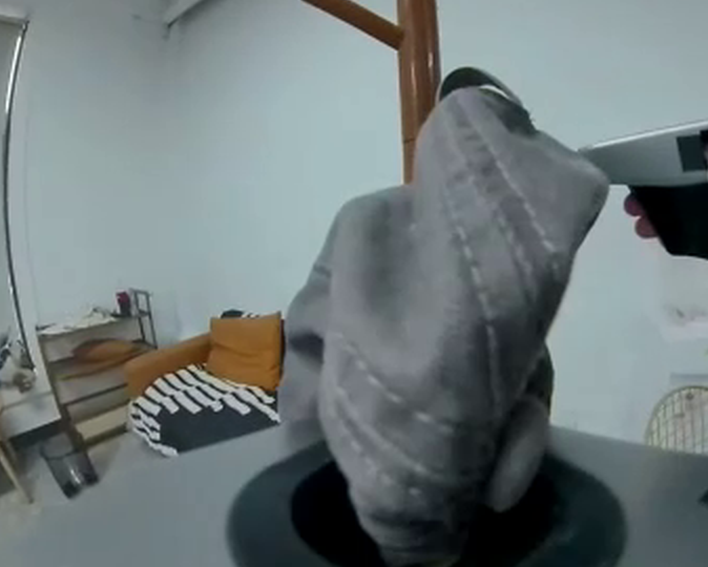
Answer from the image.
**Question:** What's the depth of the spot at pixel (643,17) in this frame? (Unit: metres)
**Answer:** ~0.58 meters

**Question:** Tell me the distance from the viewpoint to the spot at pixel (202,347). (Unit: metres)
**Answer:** ~1.79 meters

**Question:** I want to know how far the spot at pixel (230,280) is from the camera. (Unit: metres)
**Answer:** ~1.91 meters

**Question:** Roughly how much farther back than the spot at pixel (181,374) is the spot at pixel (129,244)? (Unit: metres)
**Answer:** ~0.31 meters

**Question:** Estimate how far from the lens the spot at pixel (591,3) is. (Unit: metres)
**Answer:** ~0.67 meters

